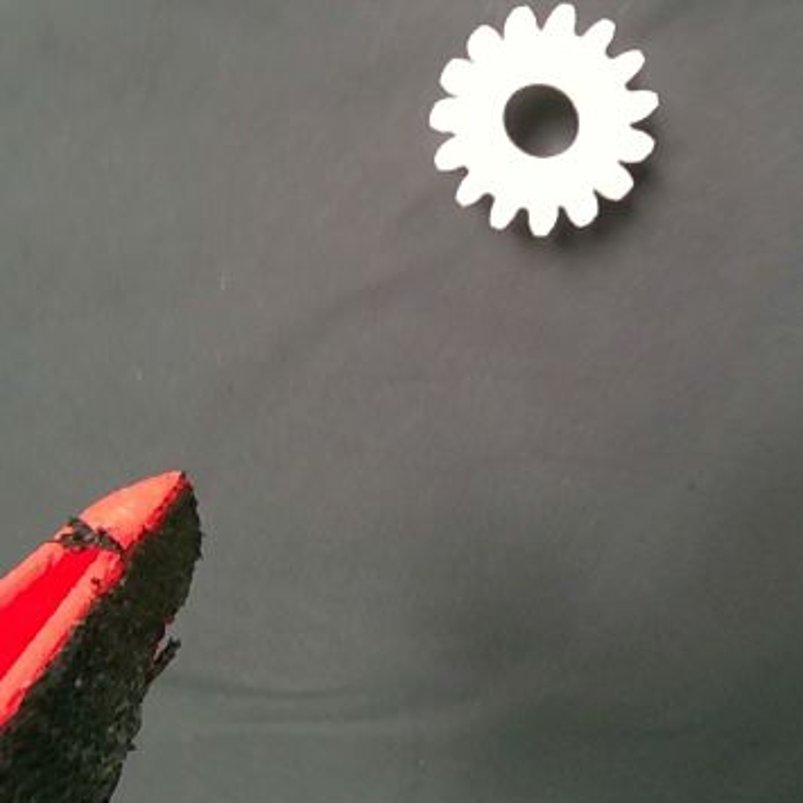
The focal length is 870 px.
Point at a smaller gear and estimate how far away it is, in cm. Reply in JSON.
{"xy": [530, 75], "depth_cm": 16.3}
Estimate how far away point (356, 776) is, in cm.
19.6
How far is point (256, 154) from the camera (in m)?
0.19
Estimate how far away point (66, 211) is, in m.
0.20
